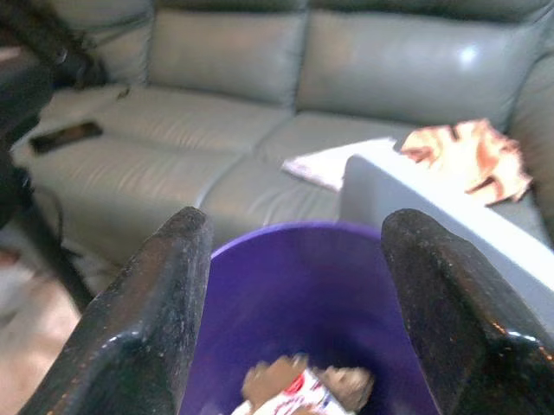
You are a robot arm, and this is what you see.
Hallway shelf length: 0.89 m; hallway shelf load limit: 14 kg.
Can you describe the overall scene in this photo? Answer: A gripper with two dark, shiny fingers is held over a round purple container with a few crumpled items at the bottom. Behind it is a long grey couch with a crumpled orange cloth, a pale item and a dark, flat object on it. The background is slightly blurry.
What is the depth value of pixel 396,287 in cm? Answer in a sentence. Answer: The depth of pixel 396,287 is 9.4 cm.
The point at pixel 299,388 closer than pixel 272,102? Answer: yes
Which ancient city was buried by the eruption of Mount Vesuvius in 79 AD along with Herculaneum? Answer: Pompeii
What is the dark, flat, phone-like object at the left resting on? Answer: The grey couch
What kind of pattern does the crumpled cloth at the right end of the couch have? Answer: Orange with darker stripes or patches
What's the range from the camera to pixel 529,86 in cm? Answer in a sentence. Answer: From the viewpoint of this photo, pixel 529,86 is 80.0 cm away.
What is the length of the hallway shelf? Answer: The hallway shelf is 0.89 m long.
